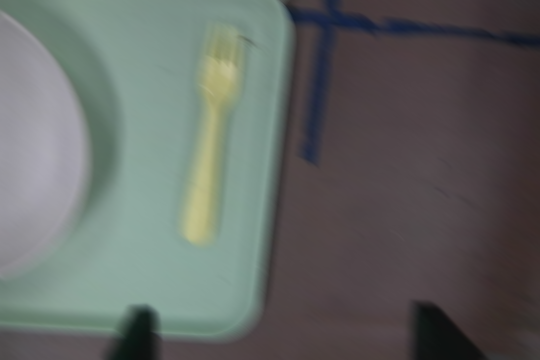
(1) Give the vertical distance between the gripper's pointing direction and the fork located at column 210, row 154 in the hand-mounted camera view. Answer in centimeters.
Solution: up: 4.7
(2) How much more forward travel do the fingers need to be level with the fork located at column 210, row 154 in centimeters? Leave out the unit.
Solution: 15.2
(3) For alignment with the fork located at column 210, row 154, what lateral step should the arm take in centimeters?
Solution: left: 4.2
